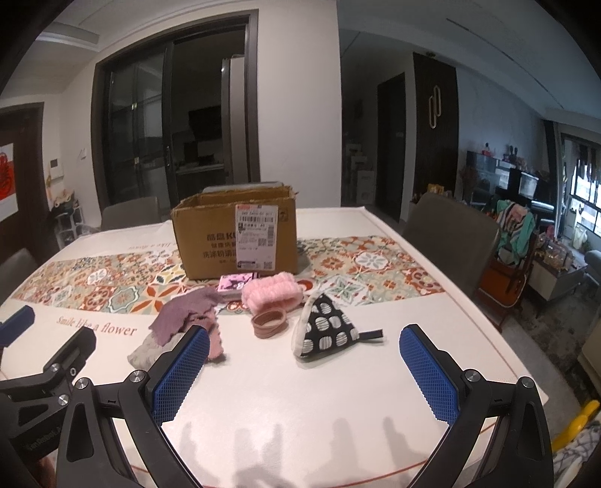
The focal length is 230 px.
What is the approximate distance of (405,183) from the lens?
8.647 ft

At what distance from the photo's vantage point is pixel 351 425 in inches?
7.47

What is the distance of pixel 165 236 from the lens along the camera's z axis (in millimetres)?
680

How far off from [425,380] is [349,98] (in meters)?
4.378

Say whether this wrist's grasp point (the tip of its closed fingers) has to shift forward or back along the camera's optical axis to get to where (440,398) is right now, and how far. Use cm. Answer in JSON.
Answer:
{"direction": "back", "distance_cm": 6.7}

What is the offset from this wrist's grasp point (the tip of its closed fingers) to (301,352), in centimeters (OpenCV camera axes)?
(-0.4, 7.2, 12.5)

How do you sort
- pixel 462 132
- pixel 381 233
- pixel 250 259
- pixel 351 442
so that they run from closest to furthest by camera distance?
pixel 351 442 → pixel 250 259 → pixel 381 233 → pixel 462 132

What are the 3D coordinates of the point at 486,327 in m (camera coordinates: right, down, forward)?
(0.299, 0.113, 0.280)

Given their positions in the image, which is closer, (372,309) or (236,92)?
(372,309)

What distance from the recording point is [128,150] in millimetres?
1397

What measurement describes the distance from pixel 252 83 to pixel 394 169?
2315mm

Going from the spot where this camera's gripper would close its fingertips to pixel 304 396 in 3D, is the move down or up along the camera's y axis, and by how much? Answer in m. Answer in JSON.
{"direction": "down", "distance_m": 0.117}

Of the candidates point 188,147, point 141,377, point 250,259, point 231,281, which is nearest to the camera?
point 141,377

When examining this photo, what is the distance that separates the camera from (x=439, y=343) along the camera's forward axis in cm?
27.6

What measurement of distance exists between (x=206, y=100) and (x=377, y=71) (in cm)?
268.2

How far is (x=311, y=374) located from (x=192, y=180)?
12.193 ft

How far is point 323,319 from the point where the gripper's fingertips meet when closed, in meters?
0.154

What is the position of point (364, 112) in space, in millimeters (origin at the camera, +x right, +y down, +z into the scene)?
(1018, -2459, 3242)

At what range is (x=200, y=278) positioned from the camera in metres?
0.434

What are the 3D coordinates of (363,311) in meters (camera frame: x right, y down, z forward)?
(0.093, 0.084, 0.351)

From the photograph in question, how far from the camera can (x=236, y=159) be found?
1.640 metres

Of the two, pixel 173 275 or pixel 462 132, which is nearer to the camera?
pixel 173 275

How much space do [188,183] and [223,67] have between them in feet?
7.396

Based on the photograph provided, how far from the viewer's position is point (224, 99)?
1.463 m

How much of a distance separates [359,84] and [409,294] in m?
4.111

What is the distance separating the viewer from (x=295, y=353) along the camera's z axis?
25.9cm

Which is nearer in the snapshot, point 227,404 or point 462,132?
point 227,404
